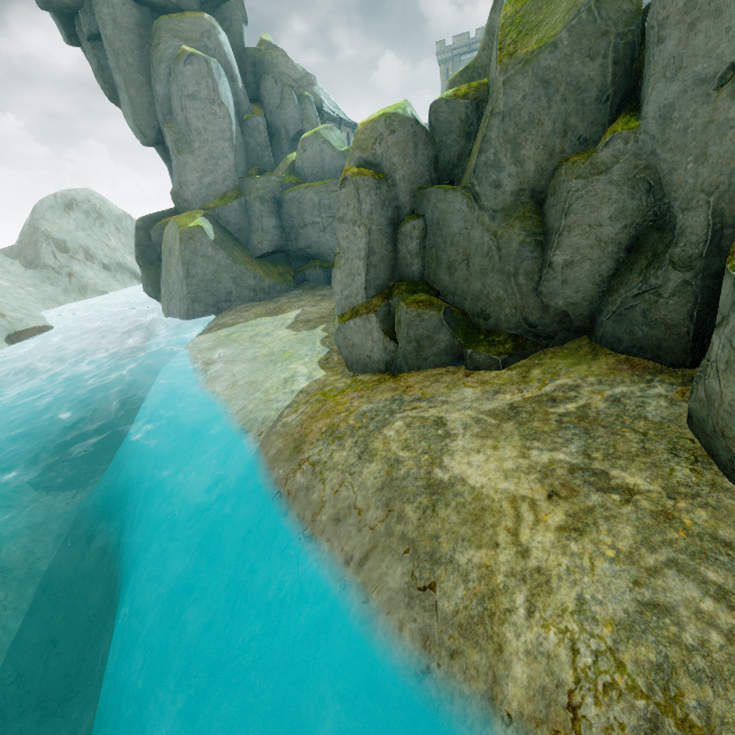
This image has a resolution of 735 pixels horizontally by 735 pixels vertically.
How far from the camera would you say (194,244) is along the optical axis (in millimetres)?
20969

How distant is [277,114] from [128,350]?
28.1 metres

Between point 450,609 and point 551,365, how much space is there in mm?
4669

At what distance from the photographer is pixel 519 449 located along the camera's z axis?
5098 millimetres

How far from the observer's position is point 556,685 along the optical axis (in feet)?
10.7

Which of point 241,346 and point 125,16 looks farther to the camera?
point 125,16

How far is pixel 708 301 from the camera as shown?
5227 millimetres

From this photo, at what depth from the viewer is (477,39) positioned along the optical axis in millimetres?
47875

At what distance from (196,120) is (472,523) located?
26735 mm

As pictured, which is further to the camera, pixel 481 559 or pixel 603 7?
pixel 603 7

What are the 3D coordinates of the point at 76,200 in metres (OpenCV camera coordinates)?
(-39.39, -22.61, 49.72)

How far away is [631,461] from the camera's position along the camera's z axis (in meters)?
4.50

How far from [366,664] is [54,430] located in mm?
23627

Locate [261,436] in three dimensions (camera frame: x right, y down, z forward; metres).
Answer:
(-2.43, 1.59, 8.39)

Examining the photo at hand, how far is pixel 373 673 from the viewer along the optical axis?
4215 millimetres

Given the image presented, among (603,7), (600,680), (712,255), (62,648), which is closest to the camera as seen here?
(600,680)

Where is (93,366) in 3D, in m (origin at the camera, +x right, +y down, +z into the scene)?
(-19.24, -0.04, 25.81)

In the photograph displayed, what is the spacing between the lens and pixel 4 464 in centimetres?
1681

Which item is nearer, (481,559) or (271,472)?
(481,559)

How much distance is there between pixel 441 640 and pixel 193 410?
9.50 metres

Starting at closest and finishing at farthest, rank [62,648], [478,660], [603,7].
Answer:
[478,660]
[603,7]
[62,648]

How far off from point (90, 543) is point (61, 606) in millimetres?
1855

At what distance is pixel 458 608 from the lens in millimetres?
3957
